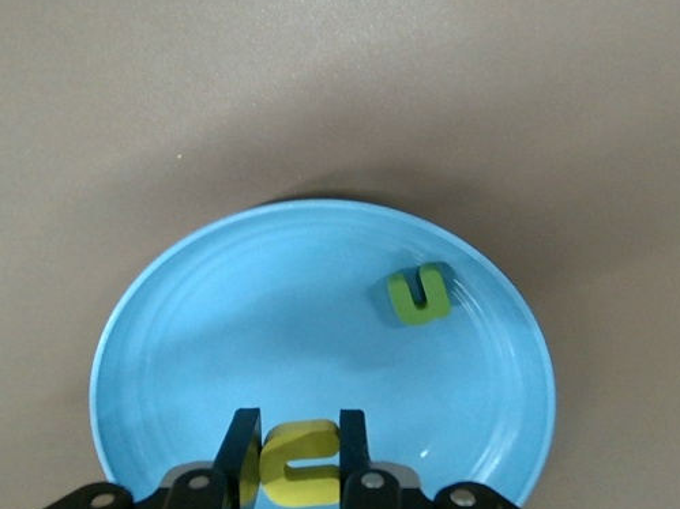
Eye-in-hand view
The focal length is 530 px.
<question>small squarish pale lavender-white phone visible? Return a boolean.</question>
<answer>false</answer>
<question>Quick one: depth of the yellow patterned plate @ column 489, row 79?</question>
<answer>can't see any yellow patterned plate</answer>
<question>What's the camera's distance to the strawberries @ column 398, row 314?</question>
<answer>not in view</answer>
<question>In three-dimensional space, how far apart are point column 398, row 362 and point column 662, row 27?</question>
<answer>about 6.8 inches</answer>
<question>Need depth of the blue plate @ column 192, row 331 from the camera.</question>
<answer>about 9.2 inches</answer>
